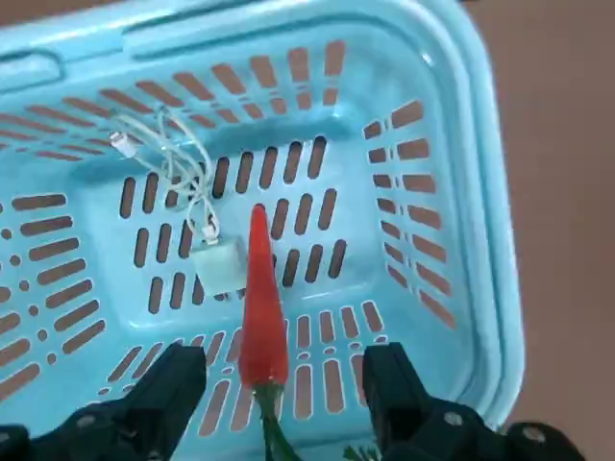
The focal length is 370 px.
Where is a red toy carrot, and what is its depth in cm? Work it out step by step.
Position in the image: (263, 352)
Endpoints: (242, 336), (285, 332)
Apparent size = √((285 − 242)² + (336 − 332)²) = 43 px
Real size ≈ 2.9 cm
Distance from the camera = focal length × real size ÷ apparent size = 370 × 2.9 ÷ 43 = 25.0 cm
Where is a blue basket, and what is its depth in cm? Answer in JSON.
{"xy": [344, 115], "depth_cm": 31.4}
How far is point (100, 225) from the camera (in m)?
0.338
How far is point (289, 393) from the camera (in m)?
0.236
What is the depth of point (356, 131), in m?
0.317
